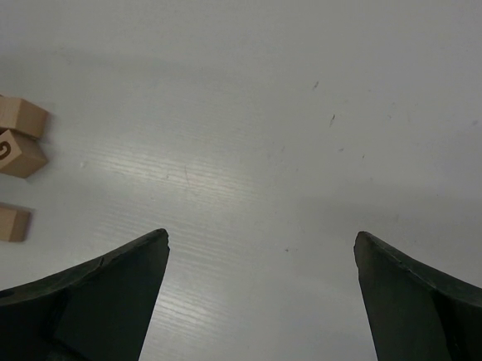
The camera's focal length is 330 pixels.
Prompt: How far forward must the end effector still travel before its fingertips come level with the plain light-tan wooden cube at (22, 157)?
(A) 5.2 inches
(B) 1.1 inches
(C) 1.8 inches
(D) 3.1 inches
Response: (A)

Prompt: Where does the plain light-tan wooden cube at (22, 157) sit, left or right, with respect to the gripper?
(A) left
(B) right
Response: (A)

